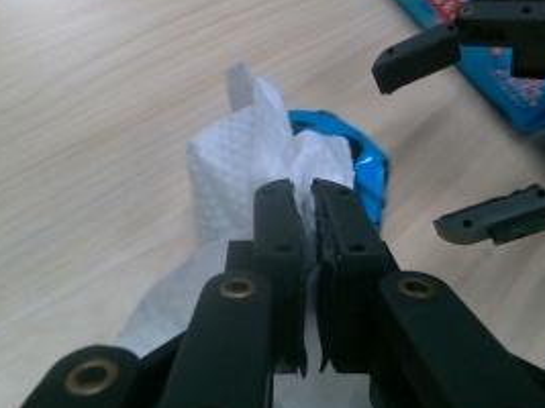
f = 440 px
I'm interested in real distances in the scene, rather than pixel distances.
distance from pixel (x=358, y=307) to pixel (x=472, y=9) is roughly 6.9 in
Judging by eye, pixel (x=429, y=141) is 10.7 in from the camera.
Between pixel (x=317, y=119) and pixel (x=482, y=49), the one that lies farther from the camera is pixel (x=482, y=49).
